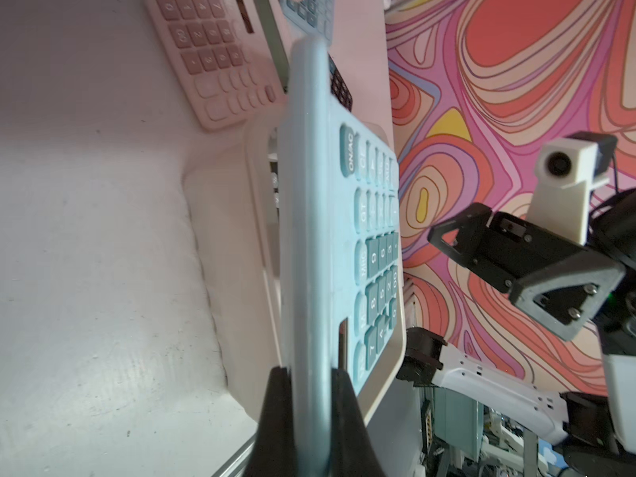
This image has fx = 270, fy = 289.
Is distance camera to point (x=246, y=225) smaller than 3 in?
nope
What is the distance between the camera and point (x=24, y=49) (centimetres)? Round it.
about 19 cm
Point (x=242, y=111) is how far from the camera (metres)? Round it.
about 0.31 m
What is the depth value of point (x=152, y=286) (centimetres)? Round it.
about 26 cm
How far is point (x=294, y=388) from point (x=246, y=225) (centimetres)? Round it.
about 14 cm
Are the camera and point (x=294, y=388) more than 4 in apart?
nope
